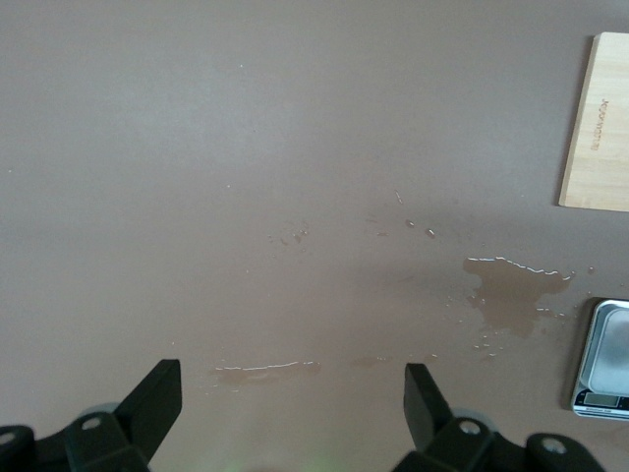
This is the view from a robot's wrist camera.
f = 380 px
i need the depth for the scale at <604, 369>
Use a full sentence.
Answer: Relative to the camera, the scale at <604, 369> sits at a depth of 0.587 metres.
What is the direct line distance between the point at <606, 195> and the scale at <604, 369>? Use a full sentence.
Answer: The estimated distance from the scale at <604, 369> to the point at <606, 195> is 0.269 metres.
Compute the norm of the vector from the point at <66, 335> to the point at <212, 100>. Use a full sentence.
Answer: The segment joining the point at <66, 335> and the point at <212, 100> has a length of 0.470 metres.
